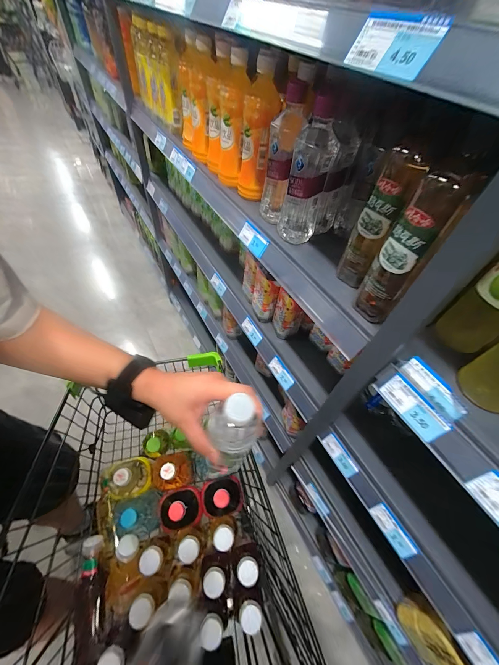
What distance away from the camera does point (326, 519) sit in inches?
27.32

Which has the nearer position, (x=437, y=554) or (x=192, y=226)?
(x=437, y=554)

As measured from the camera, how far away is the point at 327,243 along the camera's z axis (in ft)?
1.649

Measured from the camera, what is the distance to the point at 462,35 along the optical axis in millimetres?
179

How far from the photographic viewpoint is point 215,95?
1.694ft

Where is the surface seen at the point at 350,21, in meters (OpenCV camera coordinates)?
(0.099, -0.306, 0.259)

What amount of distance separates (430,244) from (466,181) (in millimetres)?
58

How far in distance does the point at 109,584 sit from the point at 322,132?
94.3cm

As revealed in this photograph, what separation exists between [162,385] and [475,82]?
14.98 inches

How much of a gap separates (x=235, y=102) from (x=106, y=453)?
35.34 inches

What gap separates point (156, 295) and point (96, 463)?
1254mm

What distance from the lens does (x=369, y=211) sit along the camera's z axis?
0.339m

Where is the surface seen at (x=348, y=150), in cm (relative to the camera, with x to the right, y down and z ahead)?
(15.2, -28.1, 40.5)

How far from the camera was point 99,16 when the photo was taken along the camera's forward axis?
3.463 ft

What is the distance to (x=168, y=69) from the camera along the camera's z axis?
0.689 meters

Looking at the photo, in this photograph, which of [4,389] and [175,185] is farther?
[4,389]

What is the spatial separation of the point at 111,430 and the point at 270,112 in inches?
34.47

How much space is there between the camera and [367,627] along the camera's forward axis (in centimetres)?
78.3

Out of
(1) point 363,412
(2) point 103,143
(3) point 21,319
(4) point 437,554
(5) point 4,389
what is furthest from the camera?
(2) point 103,143

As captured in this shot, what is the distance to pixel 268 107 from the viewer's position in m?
0.453

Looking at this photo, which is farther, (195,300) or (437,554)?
(195,300)

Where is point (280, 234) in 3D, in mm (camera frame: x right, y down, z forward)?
(57, -184, 493)

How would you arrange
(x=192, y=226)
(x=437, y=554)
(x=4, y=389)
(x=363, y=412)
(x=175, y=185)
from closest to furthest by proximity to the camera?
(x=437, y=554) → (x=363, y=412) → (x=192, y=226) → (x=175, y=185) → (x=4, y=389)
